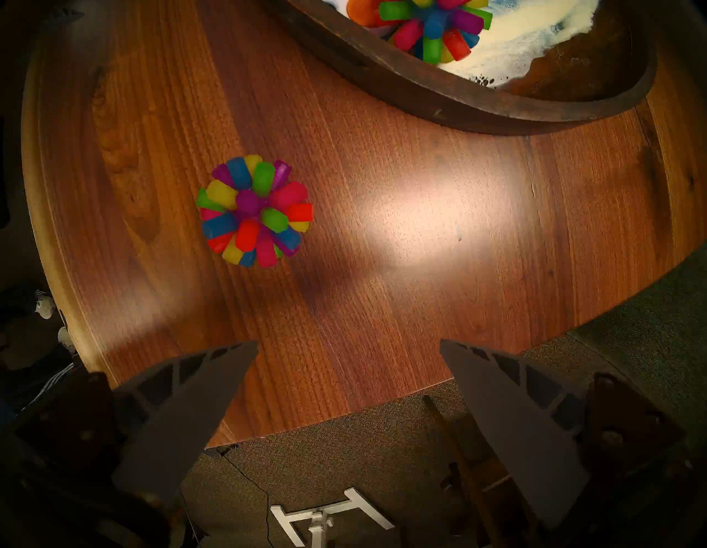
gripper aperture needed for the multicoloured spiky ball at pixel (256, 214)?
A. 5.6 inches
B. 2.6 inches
B. 2.6 inches
